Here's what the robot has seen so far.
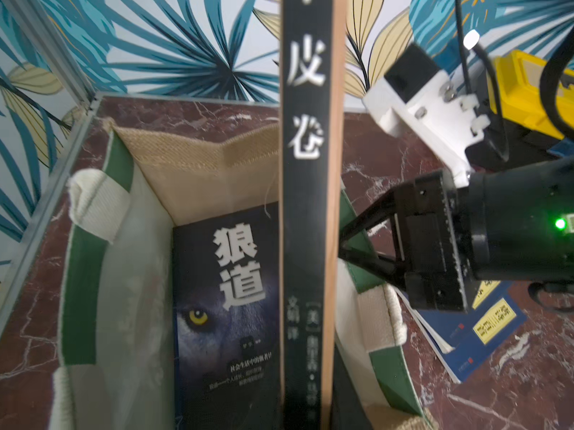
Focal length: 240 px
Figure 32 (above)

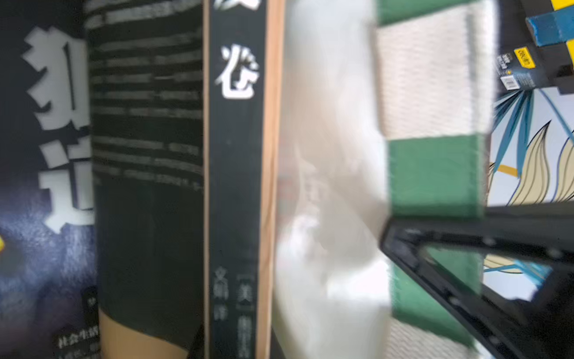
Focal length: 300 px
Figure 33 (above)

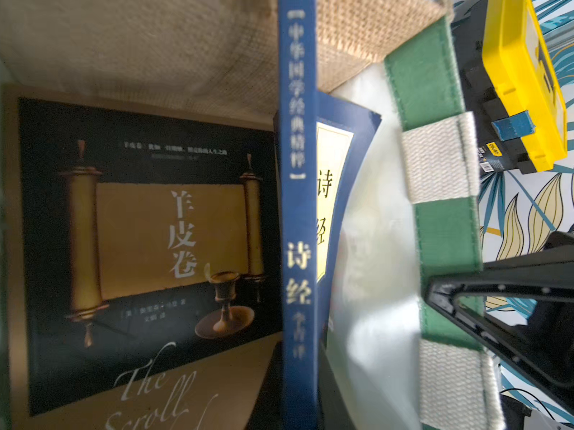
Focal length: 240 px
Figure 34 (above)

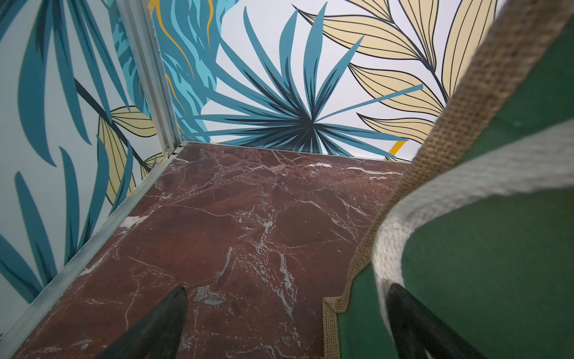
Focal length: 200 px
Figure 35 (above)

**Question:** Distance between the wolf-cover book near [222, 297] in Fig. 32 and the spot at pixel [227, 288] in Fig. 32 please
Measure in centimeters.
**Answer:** Approximately 1.1cm.

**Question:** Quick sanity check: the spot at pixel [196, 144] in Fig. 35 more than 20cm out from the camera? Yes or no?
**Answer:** Yes.

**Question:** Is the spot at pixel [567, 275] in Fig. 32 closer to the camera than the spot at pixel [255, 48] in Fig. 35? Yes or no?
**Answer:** Yes.

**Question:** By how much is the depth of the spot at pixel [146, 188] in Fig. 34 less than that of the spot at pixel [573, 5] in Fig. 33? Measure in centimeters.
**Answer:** 33.2cm.

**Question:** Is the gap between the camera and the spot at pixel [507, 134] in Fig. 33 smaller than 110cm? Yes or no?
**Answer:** Yes.

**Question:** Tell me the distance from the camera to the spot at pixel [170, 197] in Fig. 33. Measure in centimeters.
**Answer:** Approximately 9.2cm.

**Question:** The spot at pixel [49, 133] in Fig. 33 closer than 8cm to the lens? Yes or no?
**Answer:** No.

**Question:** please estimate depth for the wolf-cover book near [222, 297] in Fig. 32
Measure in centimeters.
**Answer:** Approximately 27.3cm.

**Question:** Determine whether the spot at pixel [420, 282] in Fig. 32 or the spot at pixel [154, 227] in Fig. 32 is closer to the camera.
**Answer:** The spot at pixel [420, 282] in Fig. 32.

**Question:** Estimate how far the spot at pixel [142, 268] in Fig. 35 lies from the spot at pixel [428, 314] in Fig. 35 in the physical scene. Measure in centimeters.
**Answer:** Approximately 26.5cm.

